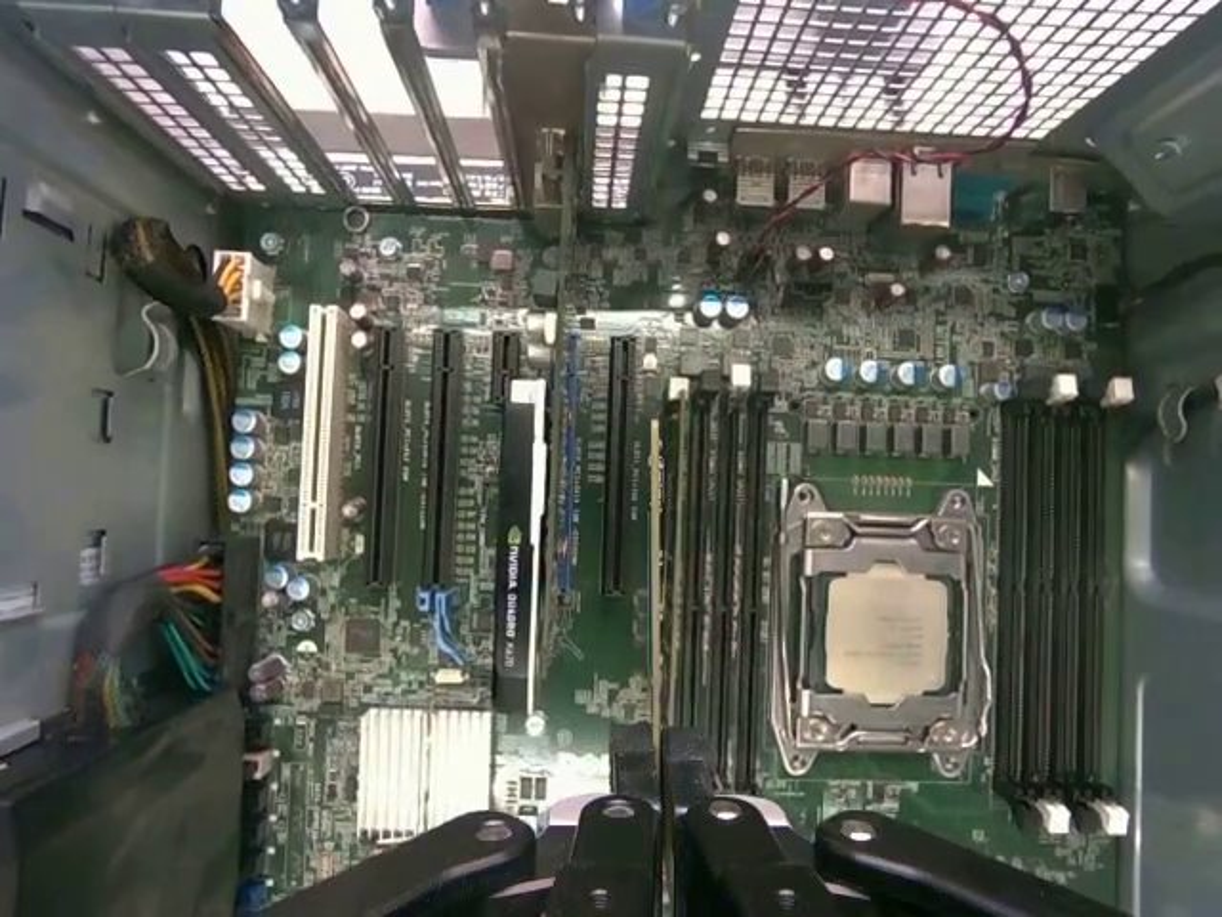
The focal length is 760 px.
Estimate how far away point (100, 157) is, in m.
0.20
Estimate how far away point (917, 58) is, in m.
0.20
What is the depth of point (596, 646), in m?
0.27
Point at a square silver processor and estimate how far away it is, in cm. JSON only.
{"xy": [881, 663], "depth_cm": 26.3}
